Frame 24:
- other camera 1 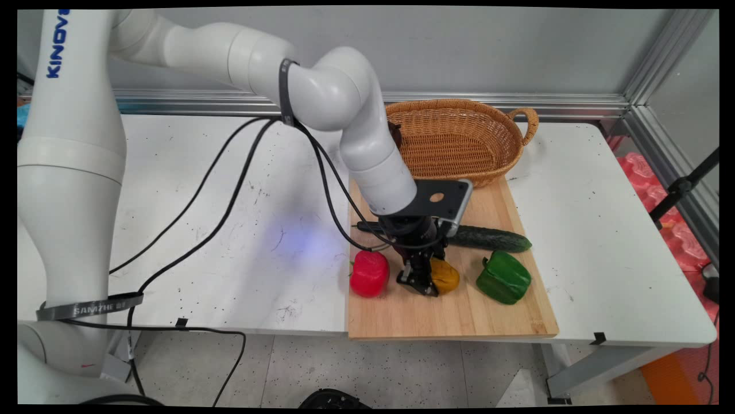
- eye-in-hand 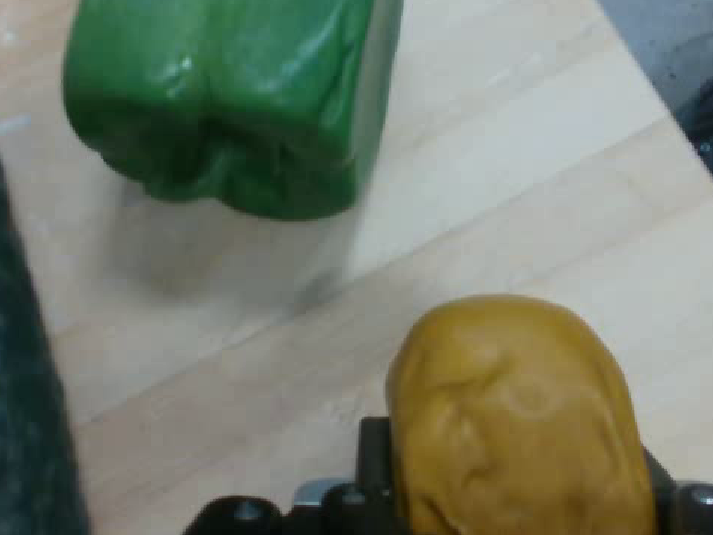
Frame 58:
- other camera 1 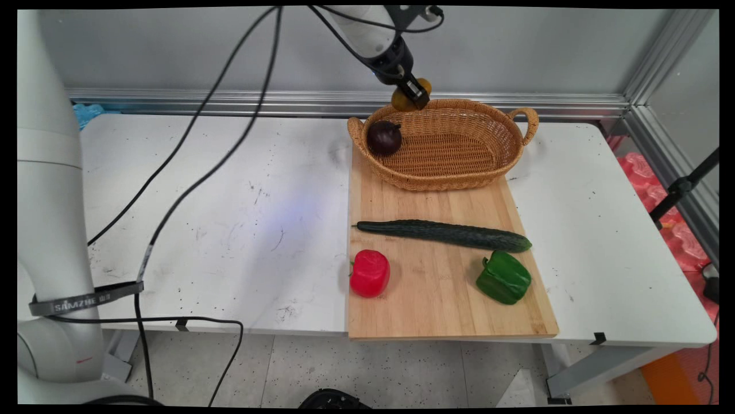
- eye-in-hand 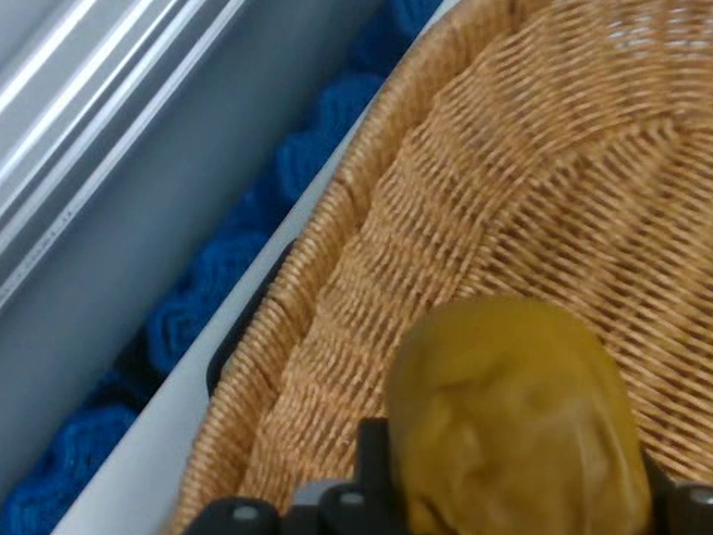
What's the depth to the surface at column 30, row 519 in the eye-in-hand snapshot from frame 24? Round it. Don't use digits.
Nineteen centimetres.
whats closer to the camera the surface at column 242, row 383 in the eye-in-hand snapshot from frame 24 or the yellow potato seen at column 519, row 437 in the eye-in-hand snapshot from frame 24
The yellow potato seen at column 519, row 437 in the eye-in-hand snapshot from frame 24.
